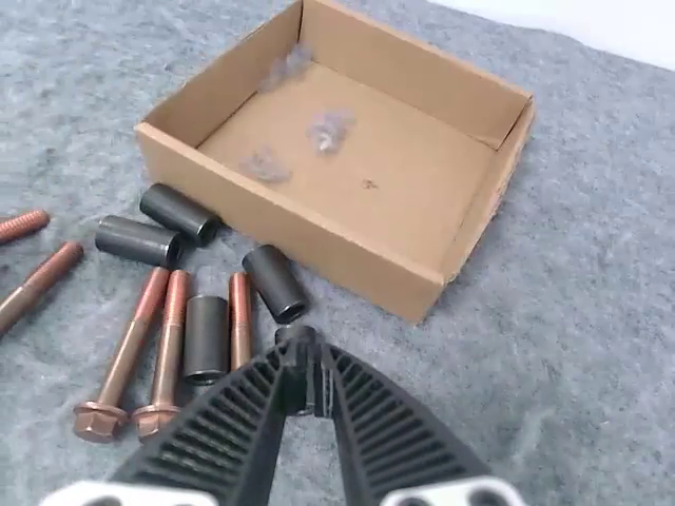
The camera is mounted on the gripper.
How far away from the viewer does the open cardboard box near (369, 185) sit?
278 millimetres

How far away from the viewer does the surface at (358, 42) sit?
307 millimetres

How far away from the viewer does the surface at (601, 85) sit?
368 millimetres

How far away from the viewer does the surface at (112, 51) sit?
314 millimetres

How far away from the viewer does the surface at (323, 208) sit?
264 millimetres

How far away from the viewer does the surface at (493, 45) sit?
377 millimetres

